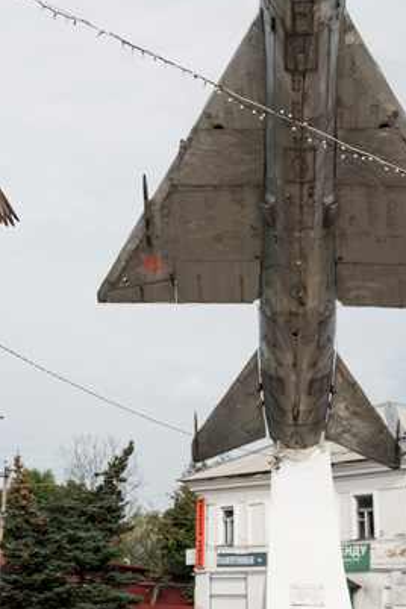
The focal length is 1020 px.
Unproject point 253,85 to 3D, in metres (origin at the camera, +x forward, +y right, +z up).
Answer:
(15.96, 0.78, 3.41)

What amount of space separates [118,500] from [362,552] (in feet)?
29.7

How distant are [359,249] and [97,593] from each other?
66.8ft

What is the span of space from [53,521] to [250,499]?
31.2 ft

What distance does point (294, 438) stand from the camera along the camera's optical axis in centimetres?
1964

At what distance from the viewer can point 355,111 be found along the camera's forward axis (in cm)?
1618

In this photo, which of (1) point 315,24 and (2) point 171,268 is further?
(2) point 171,268

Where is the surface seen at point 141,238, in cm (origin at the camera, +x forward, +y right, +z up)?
(1741, -106, 113)

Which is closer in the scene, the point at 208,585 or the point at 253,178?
the point at 253,178

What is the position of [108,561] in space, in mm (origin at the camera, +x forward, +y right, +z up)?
(33946, -3186, -8606)

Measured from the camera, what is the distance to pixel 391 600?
35783 millimetres

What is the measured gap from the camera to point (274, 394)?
1879cm

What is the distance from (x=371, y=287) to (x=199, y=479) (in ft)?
86.5

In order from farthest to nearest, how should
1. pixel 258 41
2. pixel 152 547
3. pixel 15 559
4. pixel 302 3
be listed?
1. pixel 152 547
2. pixel 15 559
3. pixel 258 41
4. pixel 302 3

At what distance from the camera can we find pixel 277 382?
18.4 metres

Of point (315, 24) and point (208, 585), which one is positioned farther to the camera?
point (208, 585)

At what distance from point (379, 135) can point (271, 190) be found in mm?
1889

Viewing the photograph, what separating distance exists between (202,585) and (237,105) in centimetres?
2889

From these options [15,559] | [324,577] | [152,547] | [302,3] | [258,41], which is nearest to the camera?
[302,3]

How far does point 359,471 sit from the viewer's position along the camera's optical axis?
123 feet

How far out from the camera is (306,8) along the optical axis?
1323 cm

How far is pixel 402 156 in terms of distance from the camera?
16.3 metres

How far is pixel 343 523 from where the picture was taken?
37860mm
